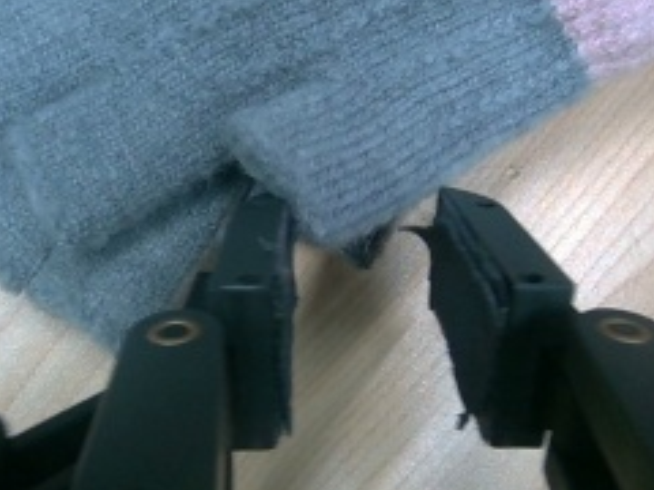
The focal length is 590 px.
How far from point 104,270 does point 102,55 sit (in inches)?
1.57

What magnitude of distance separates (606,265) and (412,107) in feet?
0.186

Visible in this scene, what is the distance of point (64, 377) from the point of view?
11.3 centimetres

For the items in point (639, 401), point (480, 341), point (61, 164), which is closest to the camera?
point (639, 401)

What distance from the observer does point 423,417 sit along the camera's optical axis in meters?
0.118

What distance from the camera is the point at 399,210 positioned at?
0.102 metres

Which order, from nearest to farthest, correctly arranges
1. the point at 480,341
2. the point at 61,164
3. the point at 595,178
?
the point at 480,341, the point at 61,164, the point at 595,178

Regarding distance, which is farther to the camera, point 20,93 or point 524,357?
point 20,93

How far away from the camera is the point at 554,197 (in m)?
0.128

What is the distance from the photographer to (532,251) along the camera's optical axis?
0.269 feet

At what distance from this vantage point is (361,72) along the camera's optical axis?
10.8cm

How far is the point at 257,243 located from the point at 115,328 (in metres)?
0.039

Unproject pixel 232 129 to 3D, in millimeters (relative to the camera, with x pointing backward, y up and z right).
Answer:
(-107, 21, -17)

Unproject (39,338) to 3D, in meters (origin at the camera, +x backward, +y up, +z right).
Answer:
(-0.113, -0.018, -0.055)

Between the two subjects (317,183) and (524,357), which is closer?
(524,357)

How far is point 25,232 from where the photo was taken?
106mm

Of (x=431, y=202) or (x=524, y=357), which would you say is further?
(x=431, y=202)

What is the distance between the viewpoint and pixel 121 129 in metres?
0.107

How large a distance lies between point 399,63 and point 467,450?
0.249 ft

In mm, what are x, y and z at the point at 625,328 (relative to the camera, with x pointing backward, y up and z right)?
(-73, -10, 37)

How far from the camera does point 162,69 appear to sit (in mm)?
109

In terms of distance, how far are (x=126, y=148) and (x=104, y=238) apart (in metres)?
0.017

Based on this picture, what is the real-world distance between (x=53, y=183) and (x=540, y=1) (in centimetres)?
9.4
